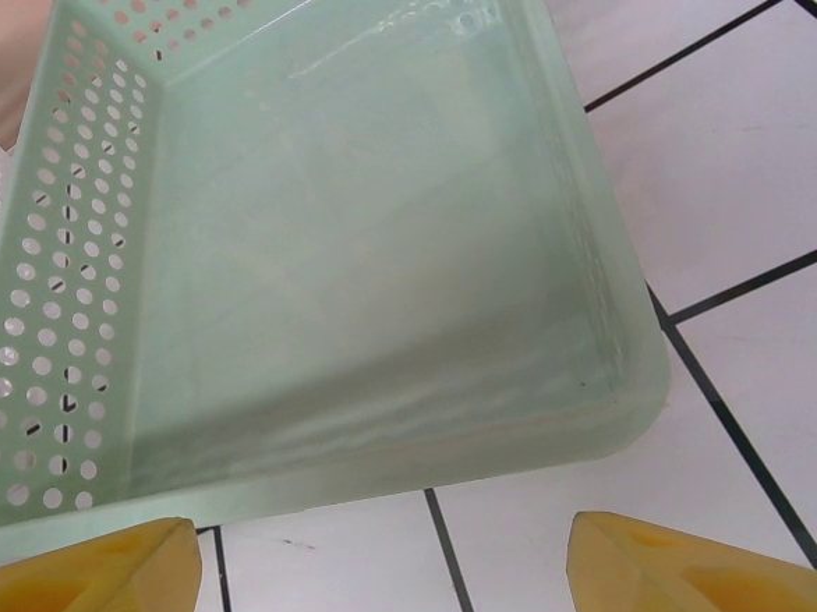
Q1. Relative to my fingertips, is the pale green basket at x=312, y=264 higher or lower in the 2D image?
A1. higher

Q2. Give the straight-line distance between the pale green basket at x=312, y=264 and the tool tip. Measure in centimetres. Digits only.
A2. 19.2

